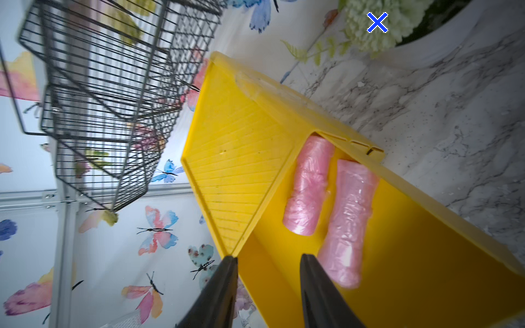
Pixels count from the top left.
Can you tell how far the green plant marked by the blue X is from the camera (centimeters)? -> I'd say 15 centimeters.
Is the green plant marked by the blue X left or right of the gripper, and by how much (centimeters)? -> Something like 9 centimeters right.
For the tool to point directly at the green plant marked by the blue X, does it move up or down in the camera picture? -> Up, in its own frame.
